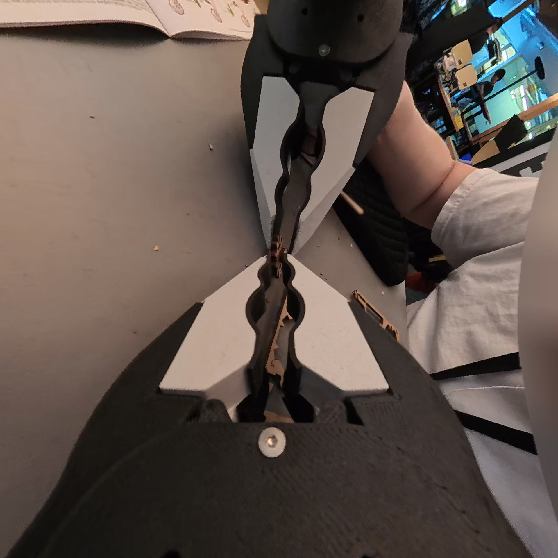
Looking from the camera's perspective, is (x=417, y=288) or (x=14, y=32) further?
(x=417, y=288)

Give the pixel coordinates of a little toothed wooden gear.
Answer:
(277, 259)

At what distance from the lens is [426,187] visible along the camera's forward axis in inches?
12.68

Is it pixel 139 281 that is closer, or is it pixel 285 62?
pixel 139 281

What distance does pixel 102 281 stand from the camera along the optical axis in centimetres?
9.8

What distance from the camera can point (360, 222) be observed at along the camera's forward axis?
0.254 m

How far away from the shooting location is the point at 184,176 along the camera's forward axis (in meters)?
0.136

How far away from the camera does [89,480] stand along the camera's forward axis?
4.8cm

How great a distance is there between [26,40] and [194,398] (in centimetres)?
16.1

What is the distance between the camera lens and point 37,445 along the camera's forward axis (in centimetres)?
7.5

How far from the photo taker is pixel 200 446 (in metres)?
0.049

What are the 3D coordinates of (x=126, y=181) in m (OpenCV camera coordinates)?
(-0.074, -0.047, 0.114)

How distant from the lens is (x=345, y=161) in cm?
13.8

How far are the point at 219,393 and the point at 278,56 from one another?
176mm

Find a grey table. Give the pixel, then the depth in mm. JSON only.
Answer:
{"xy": [90, 187], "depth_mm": 103}

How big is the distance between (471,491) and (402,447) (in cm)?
1.3

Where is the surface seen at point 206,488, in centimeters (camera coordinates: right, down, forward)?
(-1.4, 3.9, 4.4)

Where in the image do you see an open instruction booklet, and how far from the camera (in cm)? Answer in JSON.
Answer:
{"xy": [126, 15], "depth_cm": 12.5}

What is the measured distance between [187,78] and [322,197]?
0.121 metres
